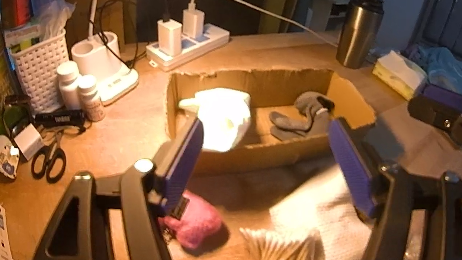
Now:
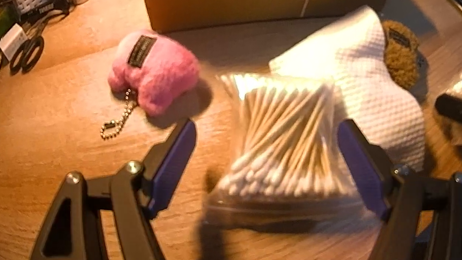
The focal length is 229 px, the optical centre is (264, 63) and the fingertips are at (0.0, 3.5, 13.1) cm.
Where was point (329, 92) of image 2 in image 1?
[312, 239]
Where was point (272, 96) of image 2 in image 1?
[276, 245]
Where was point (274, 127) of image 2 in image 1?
out of view
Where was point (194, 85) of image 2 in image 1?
[218, 229]
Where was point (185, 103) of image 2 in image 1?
[210, 239]
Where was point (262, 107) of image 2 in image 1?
[269, 251]
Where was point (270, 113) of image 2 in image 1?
[274, 254]
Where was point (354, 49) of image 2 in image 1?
[331, 202]
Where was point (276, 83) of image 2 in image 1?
[278, 237]
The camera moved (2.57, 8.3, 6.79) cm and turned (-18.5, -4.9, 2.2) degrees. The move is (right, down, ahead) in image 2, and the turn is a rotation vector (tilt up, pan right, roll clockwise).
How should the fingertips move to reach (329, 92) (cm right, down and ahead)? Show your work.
Match in image 1: (312, 239)
Lens distortion: too large to triangulate
Depth: about 12.9 cm
Right of the camera: about 3.8 cm
Down from the camera: about 1.7 cm
From the fingertips = (right, down, depth) - fingertips = (3.8, 1.7, 12.9) - (0.0, 3.5, 13.1) = (3.8, -1.8, -0.2) cm
Is that point where the fingertips would close? maybe
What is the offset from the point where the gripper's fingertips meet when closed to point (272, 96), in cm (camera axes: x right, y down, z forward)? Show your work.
Match in image 1: (276, 245)
Lens distortion: too large to triangulate
Depth: about 12.4 cm
Right of the camera = (x - centre x) * depth / focal length = (272 - 264) * 12.4 / 229 = 0.4 cm
Down from the camera = (y - centre y) * depth / focal length = (96 - 63) * 12.4 / 229 = 1.8 cm
From the fingertips = (right, down, depth) - fingertips = (0.4, 1.8, 12.4) - (0.0, 3.5, 13.1) = (0.4, -1.7, -0.7) cm
Is that point where the fingertips would close? maybe
